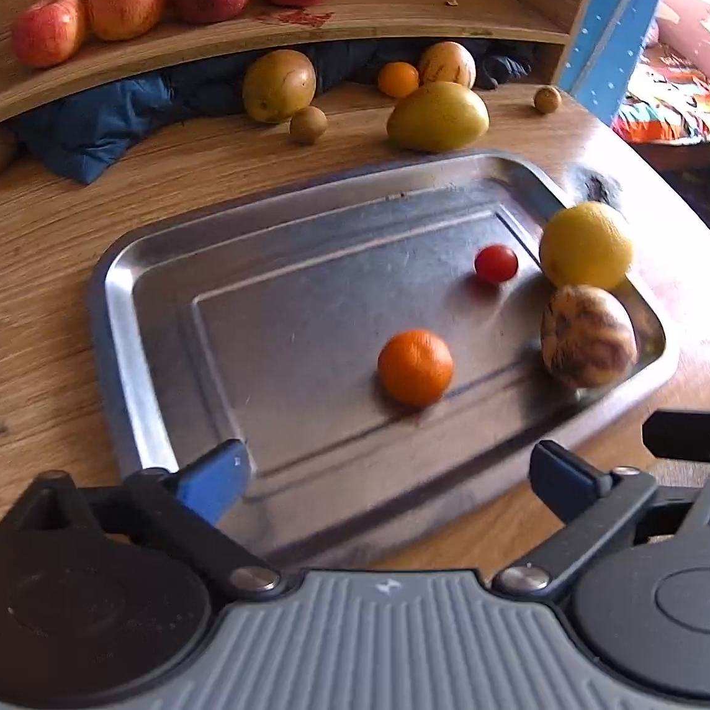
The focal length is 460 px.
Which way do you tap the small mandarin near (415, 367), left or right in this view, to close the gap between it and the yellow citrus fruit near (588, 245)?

right

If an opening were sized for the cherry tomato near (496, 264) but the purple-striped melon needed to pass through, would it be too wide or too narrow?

too narrow

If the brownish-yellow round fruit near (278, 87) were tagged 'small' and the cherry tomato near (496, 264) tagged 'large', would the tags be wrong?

yes

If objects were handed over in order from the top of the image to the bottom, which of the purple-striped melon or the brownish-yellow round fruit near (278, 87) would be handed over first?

the brownish-yellow round fruit

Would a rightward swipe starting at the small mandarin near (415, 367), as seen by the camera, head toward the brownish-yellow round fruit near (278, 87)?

no

